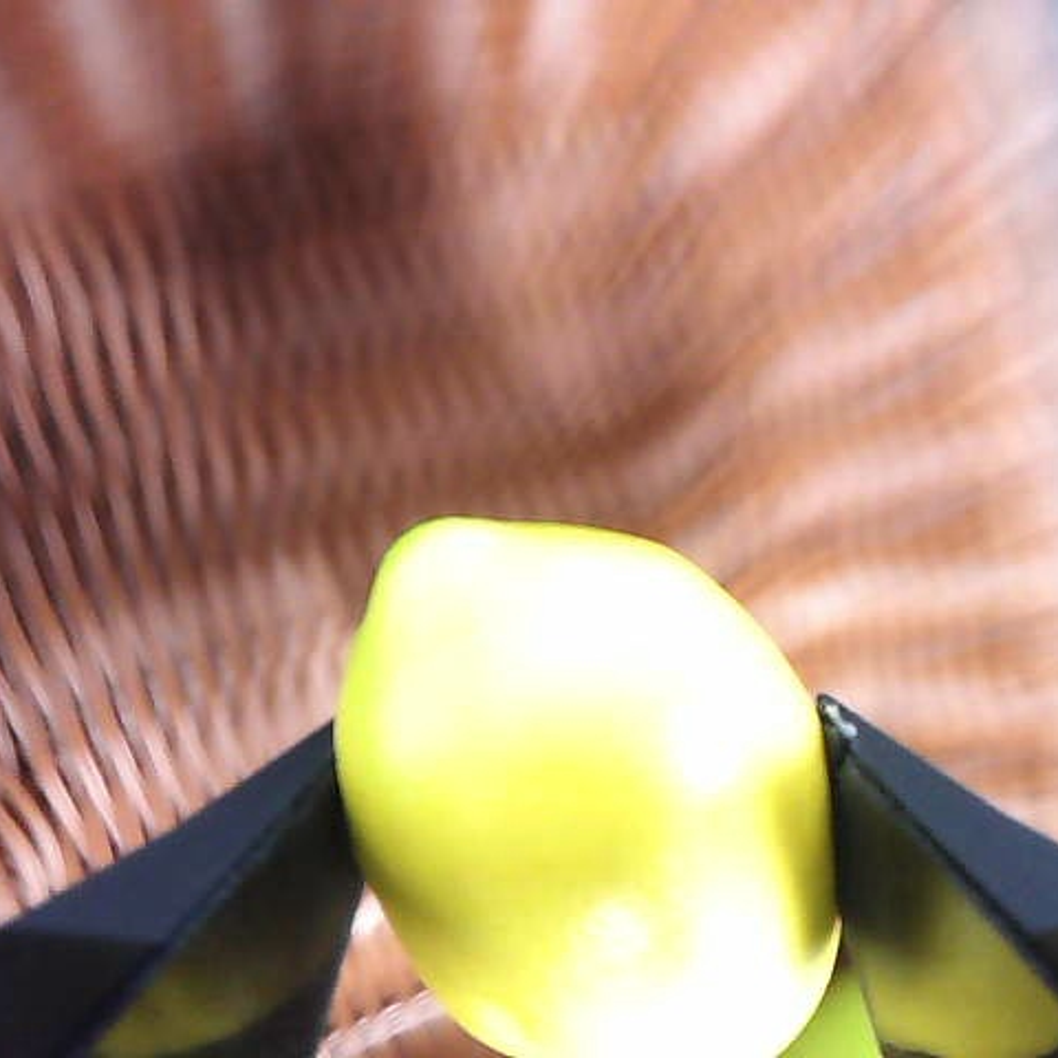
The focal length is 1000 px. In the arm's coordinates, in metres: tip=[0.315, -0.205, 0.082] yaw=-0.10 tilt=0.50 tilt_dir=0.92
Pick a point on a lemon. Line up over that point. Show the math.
Lemon: at (589, 781)
Spot straight below the gripper: (593, 732)
Error right in the picture ~ -0.010 m
Error up in the picture ~ 0.000 m
Picture right, in the arm's axes = (cos(yaw), sin(yaw)) = (cos(-0.10), sin(-0.10)) = (0.995, -0.100)
Picture up, in the arm's axes = (-sin(yaw), cos(yaw)) = (0.100, 0.995)
Move = error right * picture right + error up * picture up = -0.010 * (0.995, -0.100) + 0.000 * (0.100, 0.995) = (-0.010, 0.001) m
Target = tip + move = (0.315, -0.205) + (-0.010, 0.001) = (0.305, -0.204) m
Distance to move = sqrt((-0.010)**2 + 0.001**2) = 0.010 m
Lined up before the move (within 0.02 m)? 0.010 < 0.02, so yes
